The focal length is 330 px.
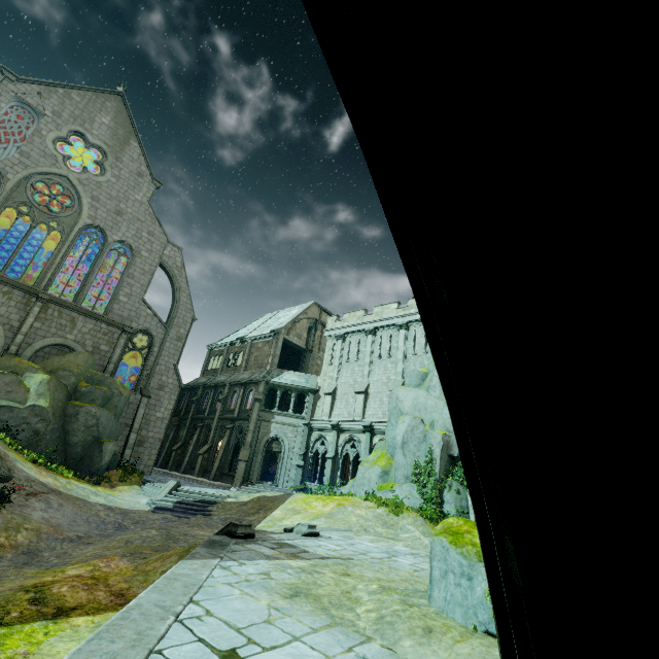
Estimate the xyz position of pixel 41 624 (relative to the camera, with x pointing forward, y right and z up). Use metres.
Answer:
(5.40, -4.72, -4.83)

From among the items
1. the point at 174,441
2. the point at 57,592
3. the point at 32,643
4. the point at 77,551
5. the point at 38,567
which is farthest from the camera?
the point at 174,441

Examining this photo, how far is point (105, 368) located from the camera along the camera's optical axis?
25422 mm

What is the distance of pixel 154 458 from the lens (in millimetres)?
27469

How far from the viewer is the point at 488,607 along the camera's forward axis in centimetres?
501

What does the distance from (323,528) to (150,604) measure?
10605 mm

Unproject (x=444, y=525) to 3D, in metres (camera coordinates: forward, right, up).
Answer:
(6.39, 2.23, -3.80)

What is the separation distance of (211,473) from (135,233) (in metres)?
22.1

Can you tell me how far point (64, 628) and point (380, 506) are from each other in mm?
14222

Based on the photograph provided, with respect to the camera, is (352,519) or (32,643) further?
(352,519)

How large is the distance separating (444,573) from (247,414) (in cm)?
2659

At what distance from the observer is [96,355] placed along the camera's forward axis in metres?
25.2

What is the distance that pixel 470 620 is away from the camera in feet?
16.7

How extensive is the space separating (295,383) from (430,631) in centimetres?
2671

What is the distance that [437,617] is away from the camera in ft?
17.0

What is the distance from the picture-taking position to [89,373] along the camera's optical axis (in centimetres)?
2298

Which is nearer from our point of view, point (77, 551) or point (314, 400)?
point (77, 551)

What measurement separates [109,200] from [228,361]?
19289 millimetres

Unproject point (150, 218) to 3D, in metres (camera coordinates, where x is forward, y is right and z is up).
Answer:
(30.38, -16.47, 10.20)

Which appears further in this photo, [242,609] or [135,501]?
[135,501]

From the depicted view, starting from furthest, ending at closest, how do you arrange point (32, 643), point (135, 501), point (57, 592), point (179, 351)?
point (179, 351)
point (135, 501)
point (57, 592)
point (32, 643)

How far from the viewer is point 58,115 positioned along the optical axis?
2586 centimetres

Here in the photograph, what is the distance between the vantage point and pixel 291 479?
1091 inches
